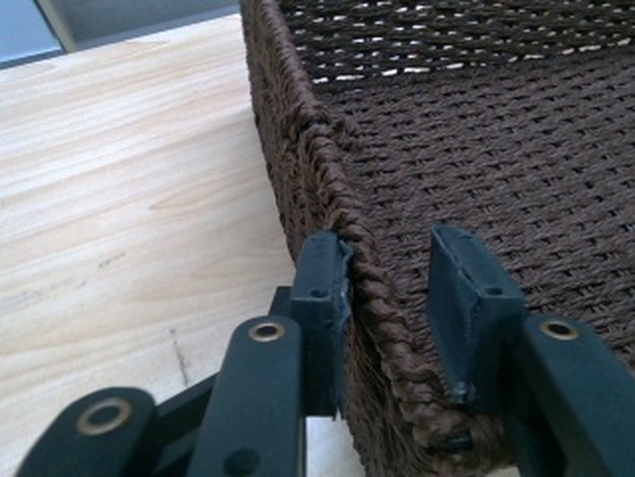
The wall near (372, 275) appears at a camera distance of 9.4cm.
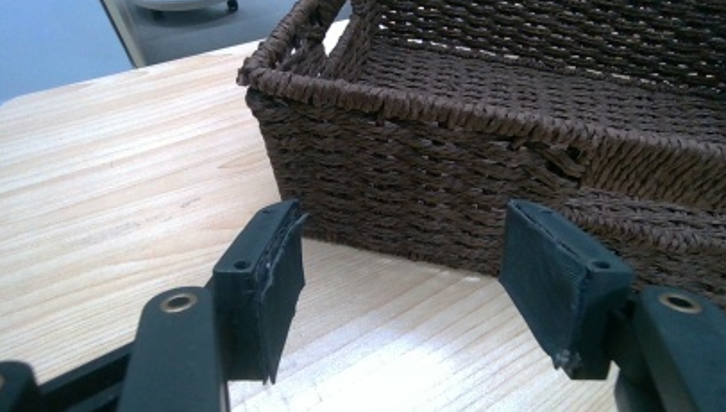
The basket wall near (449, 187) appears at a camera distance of 20.5cm.
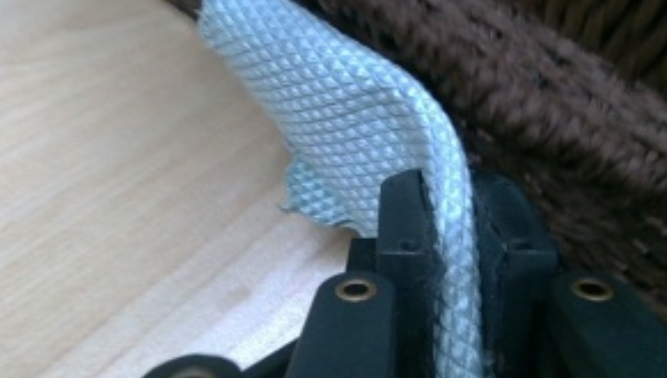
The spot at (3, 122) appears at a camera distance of 18.1cm.
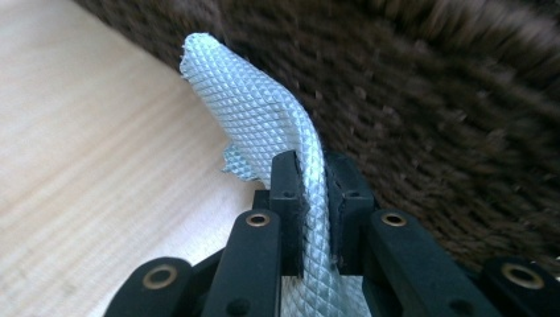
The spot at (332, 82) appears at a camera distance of 11.4cm.
